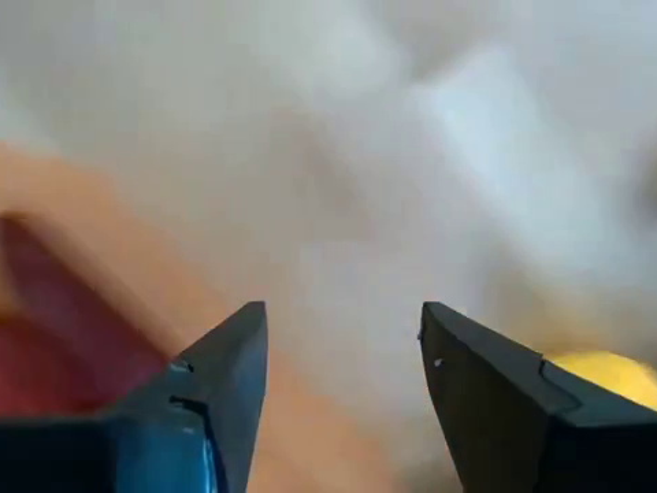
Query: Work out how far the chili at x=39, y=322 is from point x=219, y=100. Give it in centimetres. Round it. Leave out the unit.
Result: 15
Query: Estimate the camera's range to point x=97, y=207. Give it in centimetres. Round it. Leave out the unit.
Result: 21
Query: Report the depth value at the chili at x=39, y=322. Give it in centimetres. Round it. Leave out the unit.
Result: 22
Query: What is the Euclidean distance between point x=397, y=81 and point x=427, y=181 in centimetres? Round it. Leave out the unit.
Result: 5
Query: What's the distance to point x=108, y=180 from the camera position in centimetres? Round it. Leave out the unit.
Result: 20
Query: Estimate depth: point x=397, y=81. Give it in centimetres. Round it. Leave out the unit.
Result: 19
